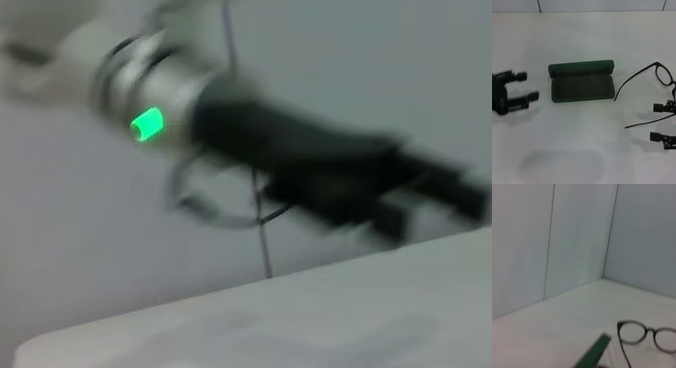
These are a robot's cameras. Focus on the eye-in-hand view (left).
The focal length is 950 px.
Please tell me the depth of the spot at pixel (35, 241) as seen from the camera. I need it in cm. About 87.3 cm
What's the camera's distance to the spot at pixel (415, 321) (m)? About 0.729 m
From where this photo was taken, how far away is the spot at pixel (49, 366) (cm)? About 78.8 cm
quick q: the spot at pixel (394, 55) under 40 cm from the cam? No
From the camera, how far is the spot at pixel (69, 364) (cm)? About 78.7 cm
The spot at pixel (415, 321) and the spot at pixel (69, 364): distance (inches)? About 11.0 in
